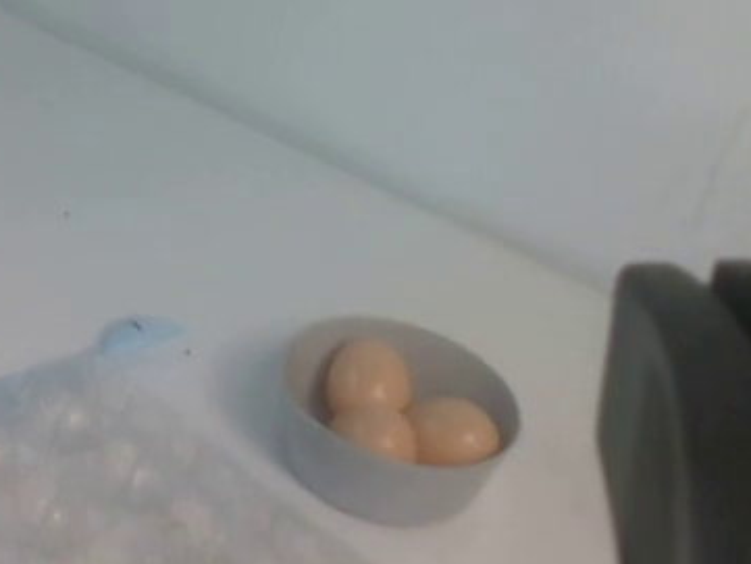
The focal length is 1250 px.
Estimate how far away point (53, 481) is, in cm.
57.8
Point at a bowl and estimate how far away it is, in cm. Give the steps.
Pixel: (373, 488)
Endpoints: (286, 370), (492, 473)
Span in the image = √((492 - 286)² + (473 - 370)²) = 230 px
True span ≈ 11.5 cm
Distance from the camera = focal length · true span / span in the image = 1250 · 11.5 / 230 = 62.5 cm
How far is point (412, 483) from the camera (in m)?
0.576
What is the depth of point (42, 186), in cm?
84.3
